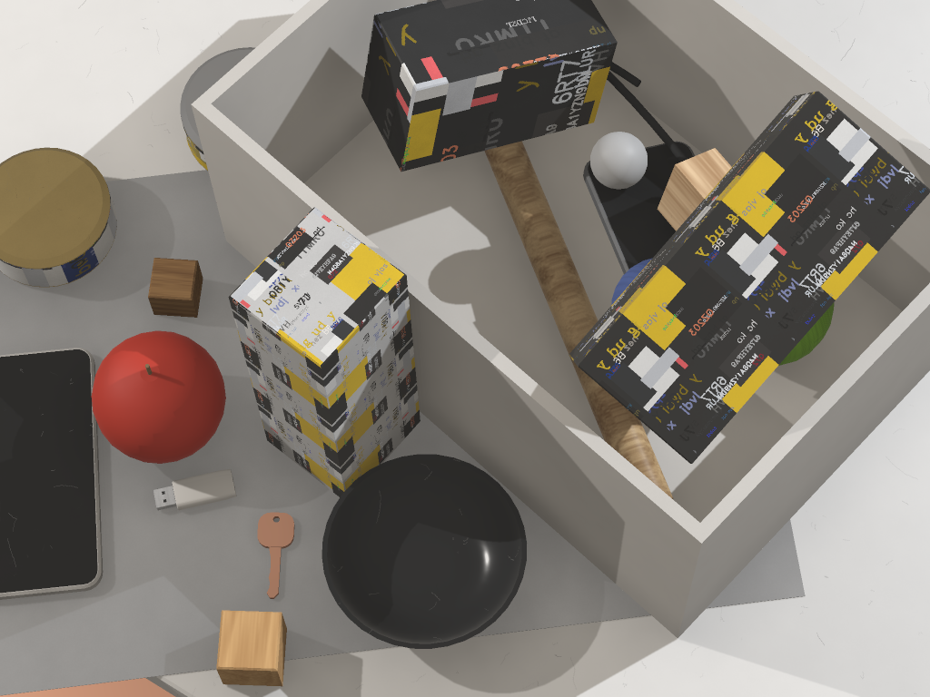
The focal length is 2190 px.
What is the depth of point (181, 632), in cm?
128.2
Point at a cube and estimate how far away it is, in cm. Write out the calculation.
Pixel: (175, 287)
Opposite edges: (173, 315), (177, 258)
Size in the image = √((177 − 173)² + (315 − 258)²) = 57 px
Physical size ≈ 3.5 cm
Depth = focal length × physical size ÷ size in the image = 2190 × 3.5 ÷ 57 = 134.5 cm
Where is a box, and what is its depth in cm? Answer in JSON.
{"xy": [329, 351], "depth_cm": 112.9}
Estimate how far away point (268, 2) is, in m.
1.459
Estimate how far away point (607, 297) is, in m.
1.362
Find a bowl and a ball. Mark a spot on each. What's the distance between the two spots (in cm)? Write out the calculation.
Bowl: pixel (424, 551), depth ≈ 129.5 cm
Ball: pixel (618, 160), depth ≈ 127.4 cm
Difference in the image plane ≈ 25.6 cm
Depth difference = 129.5 − 127.4 = 2.1 cm
Total distance = √(difference in the image plane² + depth difference²) = √(25.6² + 2.1²) = 25.7 cm
